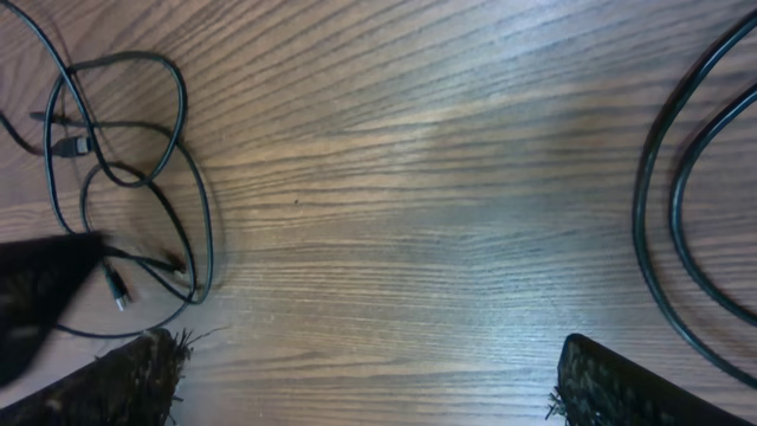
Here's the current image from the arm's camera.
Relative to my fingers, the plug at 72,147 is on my left.
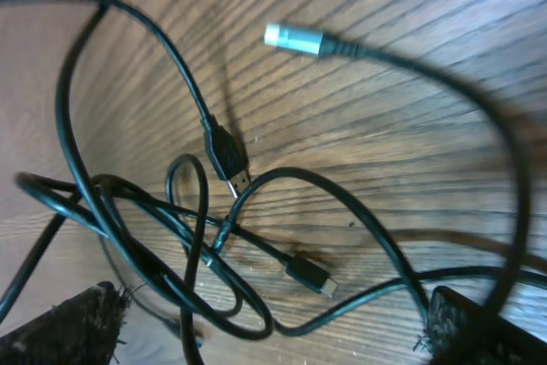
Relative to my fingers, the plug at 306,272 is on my right.
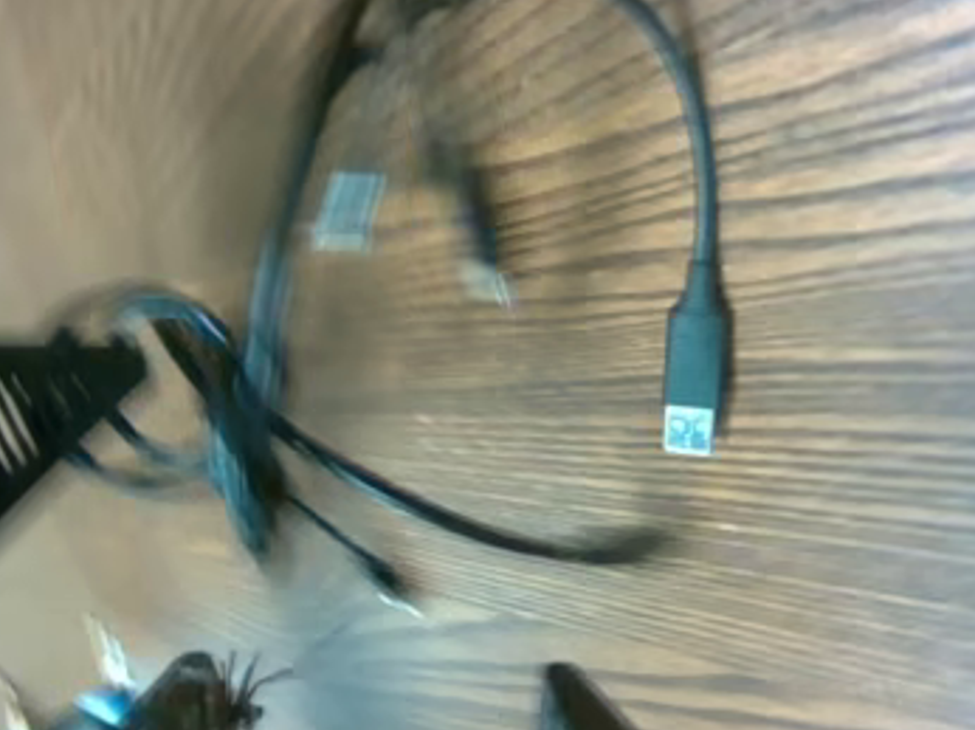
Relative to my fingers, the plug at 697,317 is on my right.
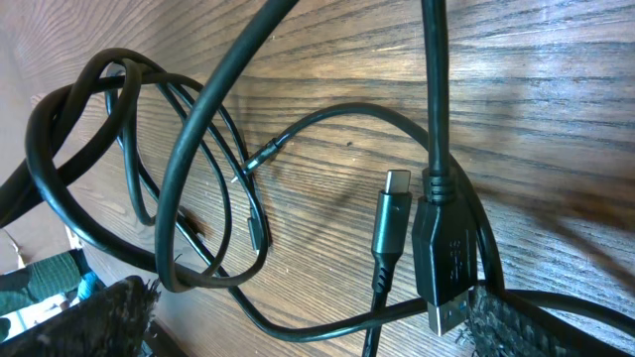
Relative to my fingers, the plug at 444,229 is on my right.
